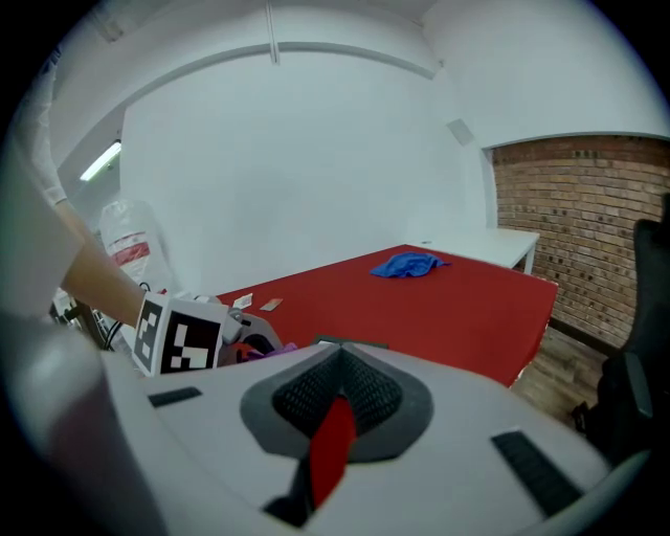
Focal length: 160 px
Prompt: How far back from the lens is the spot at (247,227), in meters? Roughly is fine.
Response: 0.69 meters

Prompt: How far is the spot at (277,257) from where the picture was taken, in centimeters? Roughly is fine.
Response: 77 centimeters

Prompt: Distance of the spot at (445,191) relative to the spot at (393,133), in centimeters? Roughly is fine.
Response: 58 centimeters

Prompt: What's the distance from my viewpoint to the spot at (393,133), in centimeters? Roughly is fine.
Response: 79 centimeters

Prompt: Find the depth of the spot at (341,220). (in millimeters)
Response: 823 millimeters

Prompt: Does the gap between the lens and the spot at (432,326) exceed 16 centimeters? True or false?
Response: true

